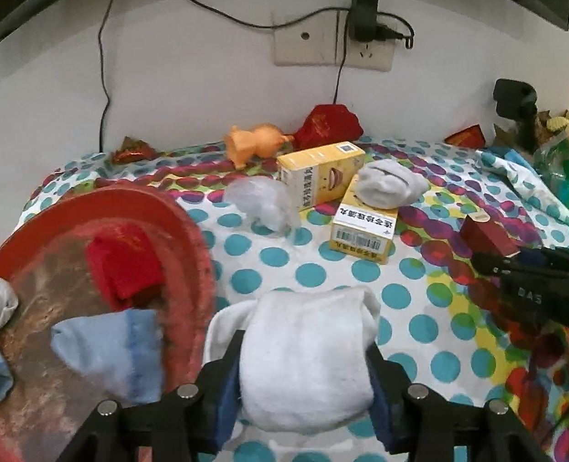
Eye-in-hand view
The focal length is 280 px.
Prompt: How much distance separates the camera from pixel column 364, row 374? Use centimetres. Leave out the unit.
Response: 8.3

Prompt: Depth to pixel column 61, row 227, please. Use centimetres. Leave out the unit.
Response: 26.0

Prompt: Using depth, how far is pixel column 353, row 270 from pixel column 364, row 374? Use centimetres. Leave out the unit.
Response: 14.0

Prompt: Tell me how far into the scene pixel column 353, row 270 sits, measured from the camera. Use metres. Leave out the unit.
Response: 0.220

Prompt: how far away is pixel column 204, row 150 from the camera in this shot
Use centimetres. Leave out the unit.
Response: 38.6

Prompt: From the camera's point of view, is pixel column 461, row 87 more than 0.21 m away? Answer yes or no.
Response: yes

